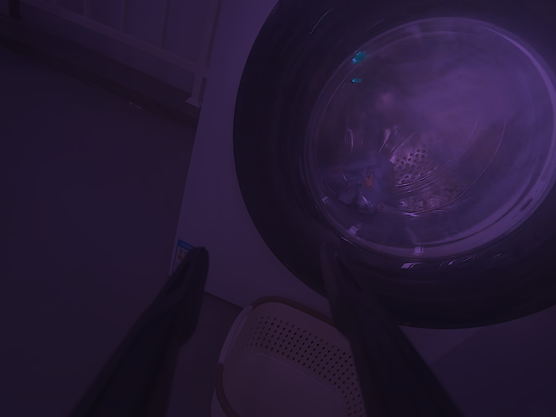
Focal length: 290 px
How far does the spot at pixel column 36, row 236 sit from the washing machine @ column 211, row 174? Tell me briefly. Looks like 443 mm.
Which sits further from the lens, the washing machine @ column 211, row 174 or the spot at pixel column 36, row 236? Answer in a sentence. The spot at pixel column 36, row 236, it's more distant.
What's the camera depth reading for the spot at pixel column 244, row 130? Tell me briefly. Around 370 mm.
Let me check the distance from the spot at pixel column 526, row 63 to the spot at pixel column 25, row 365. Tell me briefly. About 776 mm, straight-line.
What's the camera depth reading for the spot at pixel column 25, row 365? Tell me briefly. Roughly 405 mm.
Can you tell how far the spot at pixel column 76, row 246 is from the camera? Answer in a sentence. I'd estimate 596 mm.
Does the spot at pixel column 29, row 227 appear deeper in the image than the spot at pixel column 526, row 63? Yes
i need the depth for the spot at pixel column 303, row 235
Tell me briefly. Approximately 438 mm.
